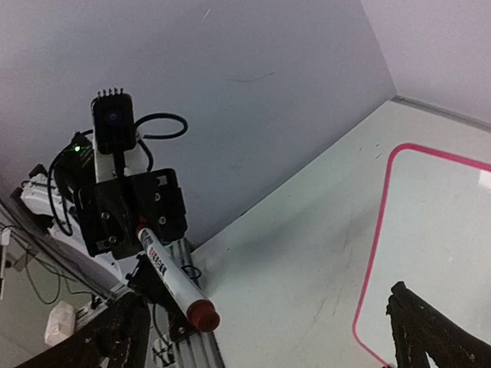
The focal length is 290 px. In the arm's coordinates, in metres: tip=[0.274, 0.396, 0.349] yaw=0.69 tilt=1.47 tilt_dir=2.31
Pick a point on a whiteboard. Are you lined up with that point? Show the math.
Whiteboard: at (458, 235)
Spot straight below the gripper: below the picture
Gap right in the picture ≈ 0.110 m
Gap up in the picture ≈ 0.097 m
Picture right, in the arm's axes = (cos(yaw), sin(yaw)) = (cos(0.69), sin(0.69)) = (0.771, 0.637)
Picture up, in the arm's axes = (-sin(yaw), cos(yaw)) = (-0.637, 0.771)
Move = gap right * picture right + gap up * picture up = 0.110 * (0.771, 0.637) + 0.097 * (-0.637, 0.771) = (0.023, 0.145) m
New position = tip + move = (0.274, 0.396) + (0.023, 0.145) = (0.297, 0.541) m
Length of the move = sqrt(0.023^2 + 0.145^2) = 0.147 m
Lined up (within 0.02 m)? 0.147 >= 0.02, so no
